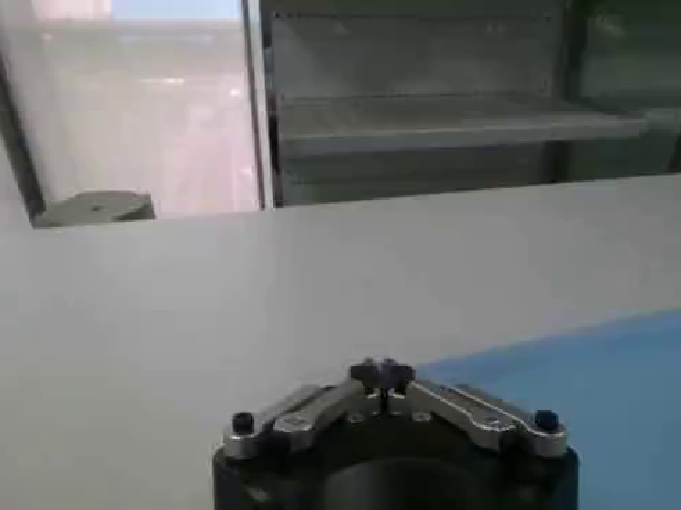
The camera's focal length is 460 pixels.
In this photo, of the spot at (659, 383) and the spot at (475, 320), the one closer to the camera is the spot at (659, 383).
Seen from the camera, the spot at (201, 130) lies at a depth of 1410 mm.
Of the spot at (552, 216) and the spot at (128, 293), the lower depth value goes to the spot at (128, 293).
